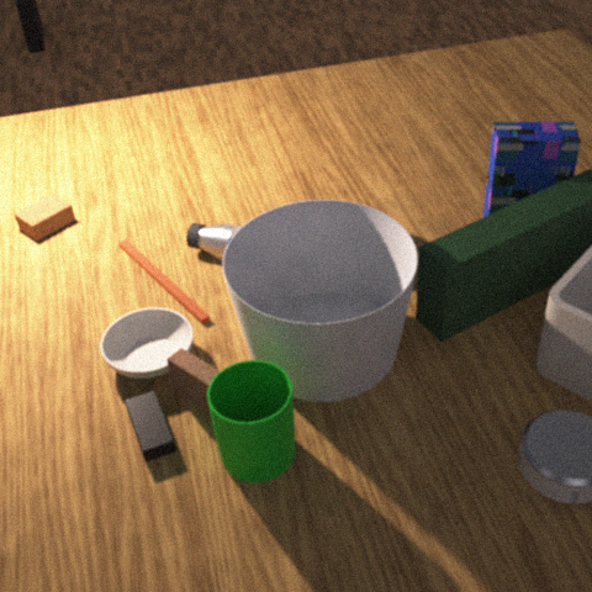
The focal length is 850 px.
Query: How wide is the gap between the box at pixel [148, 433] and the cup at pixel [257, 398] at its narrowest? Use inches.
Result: 1.6
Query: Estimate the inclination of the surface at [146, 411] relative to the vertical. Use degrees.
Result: 90
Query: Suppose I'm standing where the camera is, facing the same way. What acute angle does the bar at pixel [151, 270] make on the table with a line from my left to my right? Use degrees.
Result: 52
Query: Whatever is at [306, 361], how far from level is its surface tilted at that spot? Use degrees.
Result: 82
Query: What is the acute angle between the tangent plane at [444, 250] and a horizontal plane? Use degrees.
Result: 0
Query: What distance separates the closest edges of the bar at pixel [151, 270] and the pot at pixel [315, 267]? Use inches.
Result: 2.1
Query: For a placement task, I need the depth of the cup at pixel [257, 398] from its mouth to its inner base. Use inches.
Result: 3.1
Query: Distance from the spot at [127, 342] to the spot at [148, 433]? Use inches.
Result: 5.5
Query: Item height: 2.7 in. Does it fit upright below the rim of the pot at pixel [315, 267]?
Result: Yes.
